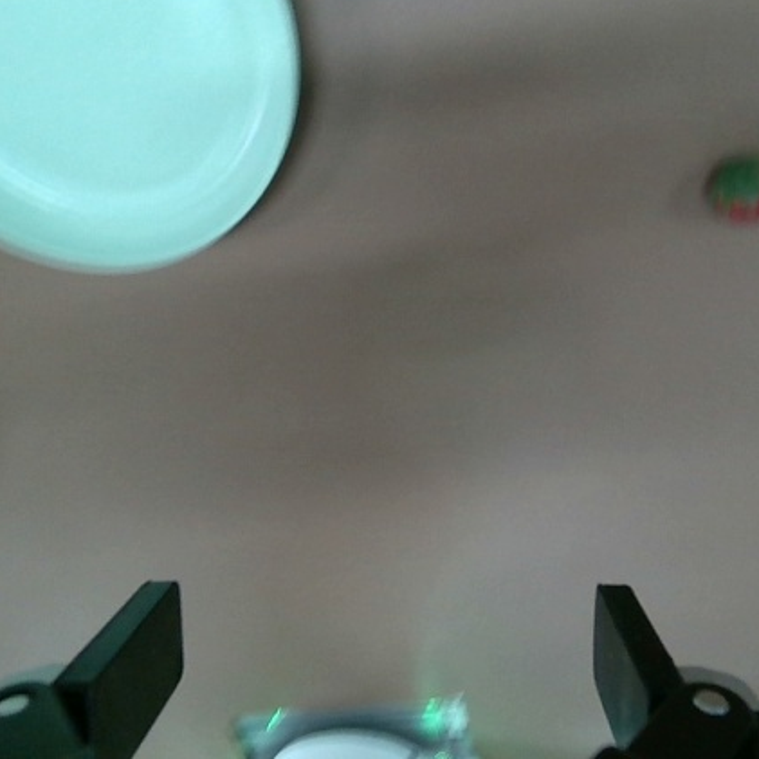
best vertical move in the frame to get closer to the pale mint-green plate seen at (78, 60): up
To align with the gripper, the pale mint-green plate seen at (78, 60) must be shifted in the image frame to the right.
